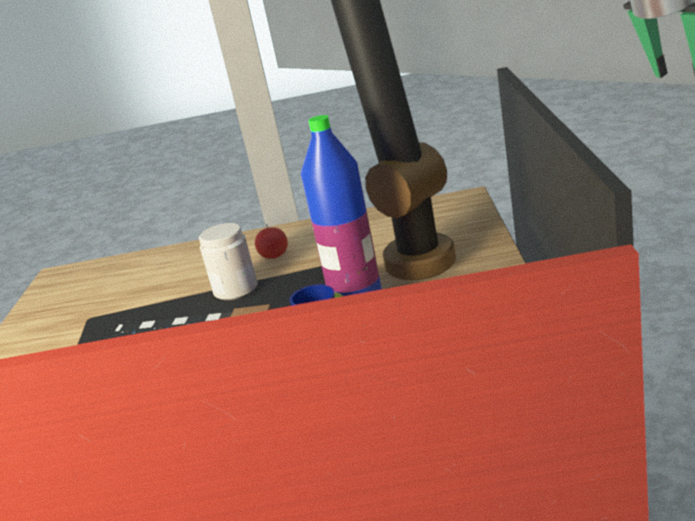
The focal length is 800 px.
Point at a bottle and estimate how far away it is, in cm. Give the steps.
Position in the image: (339, 213)
Edges: (309, 210), (364, 199)
Span in the image = √((364 − 309)² + (210 − 199)²) = 56 px
Real span ≈ 8.4 cm
Depth = focal length × real span / span in the image = 800 × 8.4 / 56 = 120.0 cm
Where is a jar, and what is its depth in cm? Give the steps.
Position in the image: (228, 261)
Edges: (217, 225), (239, 298)
Span in the image = √((239 − 217)² + (298 − 225)²) = 76 px
Real span ≈ 13.4 cm
Depth = focal length × real span / span in the image = 800 × 13.4 / 76 = 141.1 cm
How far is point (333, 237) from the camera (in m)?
1.214
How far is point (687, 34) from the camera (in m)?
0.888
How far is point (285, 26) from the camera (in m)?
6.471
